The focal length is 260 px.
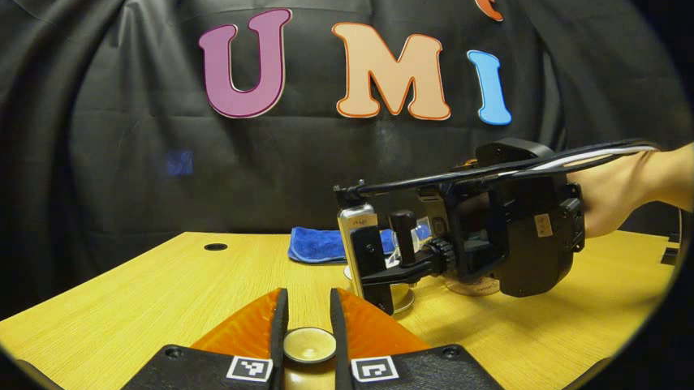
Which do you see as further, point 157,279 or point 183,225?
point 183,225

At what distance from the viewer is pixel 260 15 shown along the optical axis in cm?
44.0

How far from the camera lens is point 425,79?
2.066ft

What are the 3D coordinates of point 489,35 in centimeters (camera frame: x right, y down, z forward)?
(55.5, -63.6, 67.2)

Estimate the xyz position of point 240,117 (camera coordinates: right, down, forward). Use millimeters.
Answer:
(-255, -215, 565)

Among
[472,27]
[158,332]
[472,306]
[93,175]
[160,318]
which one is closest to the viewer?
[158,332]

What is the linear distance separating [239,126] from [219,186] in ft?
0.601

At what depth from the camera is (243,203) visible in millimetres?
619

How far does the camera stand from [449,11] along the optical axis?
63.1cm

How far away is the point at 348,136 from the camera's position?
24.70 inches

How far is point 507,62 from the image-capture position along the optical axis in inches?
27.41

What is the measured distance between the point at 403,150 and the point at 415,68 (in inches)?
10.41

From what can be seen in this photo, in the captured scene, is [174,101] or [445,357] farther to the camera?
[174,101]

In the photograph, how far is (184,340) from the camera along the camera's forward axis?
176 mm

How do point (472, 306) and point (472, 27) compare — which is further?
point (472, 27)

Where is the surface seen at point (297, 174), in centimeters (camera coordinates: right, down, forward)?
(-12.2, -5.7, 63.0)

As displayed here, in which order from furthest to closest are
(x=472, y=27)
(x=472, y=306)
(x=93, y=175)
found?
(x=472, y=27) → (x=93, y=175) → (x=472, y=306)

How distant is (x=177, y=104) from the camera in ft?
1.756

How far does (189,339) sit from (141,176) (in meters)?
0.555

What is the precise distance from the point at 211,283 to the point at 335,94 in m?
0.542

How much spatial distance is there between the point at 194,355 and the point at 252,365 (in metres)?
0.022

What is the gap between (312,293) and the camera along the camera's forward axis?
33.2cm

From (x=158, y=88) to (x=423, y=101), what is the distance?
0.728 meters
